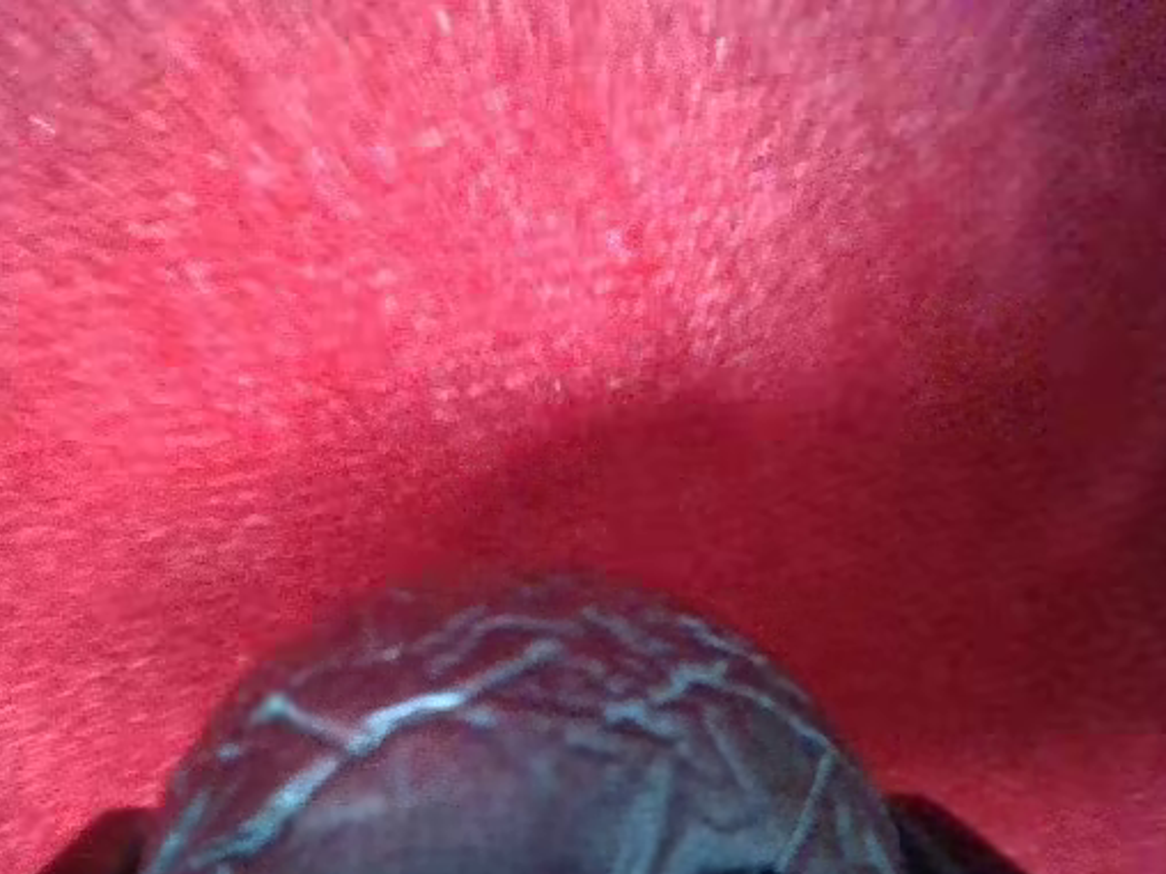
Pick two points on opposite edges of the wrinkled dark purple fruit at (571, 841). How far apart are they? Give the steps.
Real size ≈ 5.1 cm
Edges: (152, 841), (896, 841)
Apparent size = 896 - 152 = 744 px
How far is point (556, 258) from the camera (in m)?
0.14
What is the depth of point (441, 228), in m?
0.14
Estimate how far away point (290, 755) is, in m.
0.09
